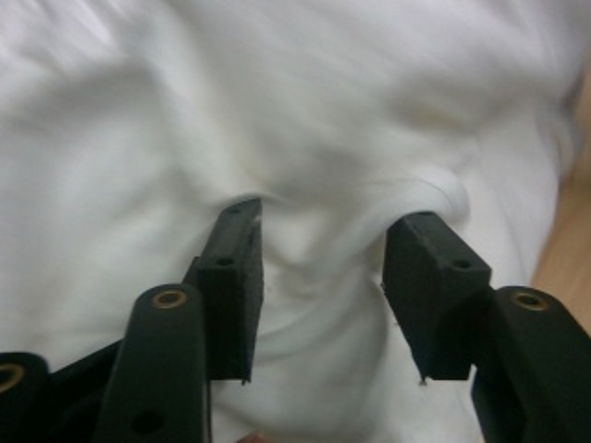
### What's the distance from my viewpoint to the surface at (x=4, y=172) in inches?
roughly 6.7 inches

### The surface at (x=52, y=335) or the surface at (x=534, y=340): which one is nearer the camera?
the surface at (x=534, y=340)

### What distance is there between the surface at (x=52, y=335) and the surface at (x=4, y=172) in inches?
roughly 3.0 inches

### How far does the camera sit from the surface at (x=244, y=167) in inches?
roughly 5.5 inches

### Estimate depth: the surface at (x=320, y=34). I need it in inches.
roughly 5.3 inches

### At what distance from the camera does the surface at (x=239, y=336) appear in inches?
roughly 3.2 inches

### Work out how far the surface at (x=246, y=325) is from the camera's viewpoint. I need it in inches.
roughly 3.2 inches

### Q: distance between the surface at (x=534, y=340) and the surface at (x=244, y=167) in inches?
roughly 4.0 inches

